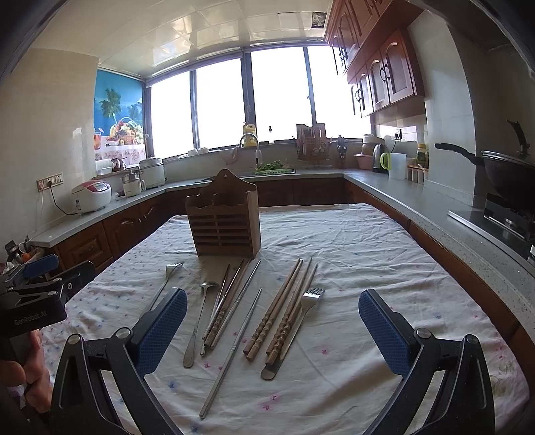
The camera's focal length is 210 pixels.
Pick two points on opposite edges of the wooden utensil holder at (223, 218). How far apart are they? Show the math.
Actual size ~ 18.8 cm
Edge pixels: (219, 171), (225, 255)
Apparent size = sqrt((225 - 219)**2 + (255 - 171)**2) = 84 px
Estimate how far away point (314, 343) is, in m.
0.21
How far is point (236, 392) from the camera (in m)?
0.16
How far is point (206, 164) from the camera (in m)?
1.98
